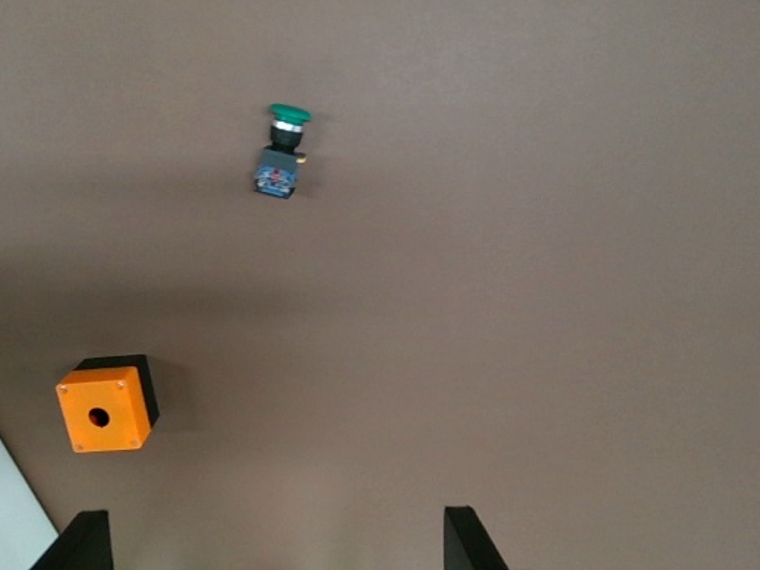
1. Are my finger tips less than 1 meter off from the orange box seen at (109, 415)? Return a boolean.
True
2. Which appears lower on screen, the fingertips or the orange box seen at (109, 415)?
The fingertips
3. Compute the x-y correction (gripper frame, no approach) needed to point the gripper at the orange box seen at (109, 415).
Left: 192 mm / down: 91 mm
